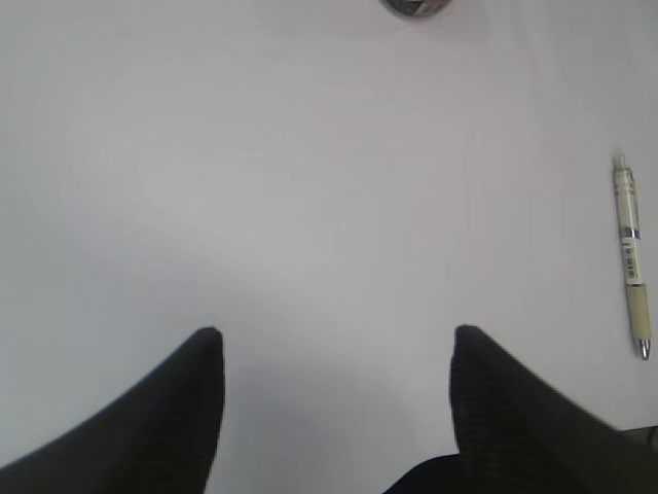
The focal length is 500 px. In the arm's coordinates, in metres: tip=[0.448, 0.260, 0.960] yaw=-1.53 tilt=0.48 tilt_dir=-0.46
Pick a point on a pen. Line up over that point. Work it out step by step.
Pen: at (624, 182)
Going straight down, the gripper lands at: (258, 298)
Offset right in the picture ≈ 0.252 m
Offset up in the picture ≈ 0.079 m
Picture right, in the arm's axes = (cos(yaw), sin(yaw)) = (cos(-1.53), sin(-1.53)) = (0.041, -0.999)
Picture up, in the arm's axes = (-sin(yaw), cos(yaw)) = (0.999, 0.041)
Move = offset right · picture right + offset up · picture up = 0.252 · (0.041, -0.999) + 0.079 · (0.999, 0.041) = (0.089, -0.249) m
New position = tip + move = (0.448, 0.260) + (0.089, -0.249) = (0.537, 0.011) m
Distance to move = √(0.089² + (-0.249)²) = 0.264 m
Lined up already (within 0.02 m)? 0.264 ≥ 0.02, so no
